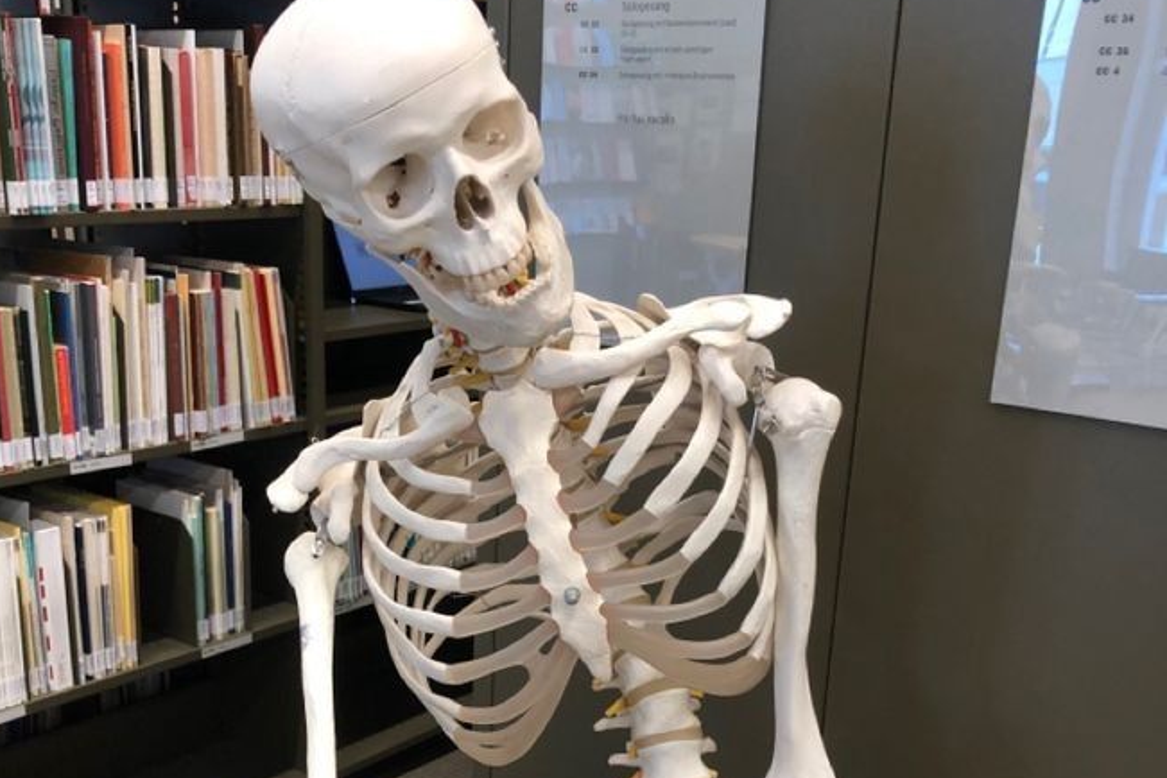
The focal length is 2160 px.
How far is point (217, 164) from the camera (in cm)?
247.9
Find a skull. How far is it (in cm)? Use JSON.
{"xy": [420, 144], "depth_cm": 123.2}
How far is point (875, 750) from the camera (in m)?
1.60
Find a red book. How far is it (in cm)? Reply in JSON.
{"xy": [81, 97], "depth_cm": 231.0}
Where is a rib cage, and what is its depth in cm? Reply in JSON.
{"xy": [622, 535], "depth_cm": 135.2}
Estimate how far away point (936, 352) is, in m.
1.50
